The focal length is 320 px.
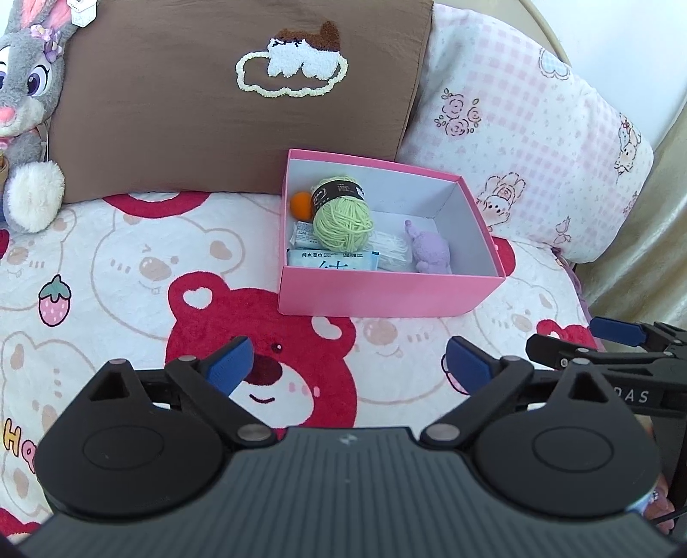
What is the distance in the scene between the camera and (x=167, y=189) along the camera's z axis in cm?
45.3

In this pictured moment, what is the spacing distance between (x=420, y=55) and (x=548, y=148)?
0.29m

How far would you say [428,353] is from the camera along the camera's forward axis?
419 millimetres

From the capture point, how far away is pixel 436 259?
47.3 centimetres

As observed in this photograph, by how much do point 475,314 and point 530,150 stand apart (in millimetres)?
314

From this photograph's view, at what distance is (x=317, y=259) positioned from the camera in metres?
0.43

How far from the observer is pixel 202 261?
1.348 ft

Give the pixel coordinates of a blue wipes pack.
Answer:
(332,261)

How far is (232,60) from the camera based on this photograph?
36.0cm

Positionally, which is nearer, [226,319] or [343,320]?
[226,319]

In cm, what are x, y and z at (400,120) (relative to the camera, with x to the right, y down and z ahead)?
(8.3, -22.1, 45.4)

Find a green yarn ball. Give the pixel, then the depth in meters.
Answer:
(342, 223), 0.400 meters

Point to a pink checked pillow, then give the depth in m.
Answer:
(523, 128), 0.457 m

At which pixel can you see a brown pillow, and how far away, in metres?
[214, 86], 0.371 metres

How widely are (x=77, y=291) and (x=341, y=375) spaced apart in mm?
377

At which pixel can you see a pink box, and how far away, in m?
(386,295), 0.385 m

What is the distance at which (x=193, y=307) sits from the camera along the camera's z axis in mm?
369

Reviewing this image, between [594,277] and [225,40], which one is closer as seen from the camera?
[225,40]

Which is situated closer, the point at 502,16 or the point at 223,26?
the point at 223,26

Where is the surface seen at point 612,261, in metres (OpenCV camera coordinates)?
(0.805, -0.008, 0.719)

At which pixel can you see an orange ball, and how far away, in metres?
(300, 205), 0.478 metres

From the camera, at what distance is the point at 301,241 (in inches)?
17.69

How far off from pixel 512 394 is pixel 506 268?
554mm
